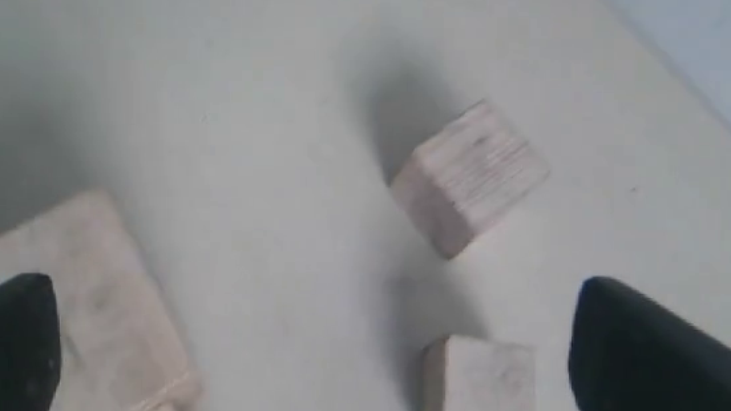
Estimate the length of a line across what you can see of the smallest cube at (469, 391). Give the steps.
True size ~ 5.4 cm
Endpoints: (418, 386), (535, 398)
Size in the image = sqrt((535 - 418)**2 + (398 - 386)**2) = 118 px
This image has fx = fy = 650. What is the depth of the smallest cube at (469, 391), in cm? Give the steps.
Distance from the camera = focal length * true size / size in the image = 650 * 5.4 / 118 = 29.7 cm
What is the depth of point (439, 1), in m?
0.412
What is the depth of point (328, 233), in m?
0.341
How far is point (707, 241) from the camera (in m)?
0.362
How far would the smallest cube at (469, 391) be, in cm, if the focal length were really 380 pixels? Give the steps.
Distance from the camera = focal length * true size / size in the image = 380 * 5.4 / 118 = 17.4 cm
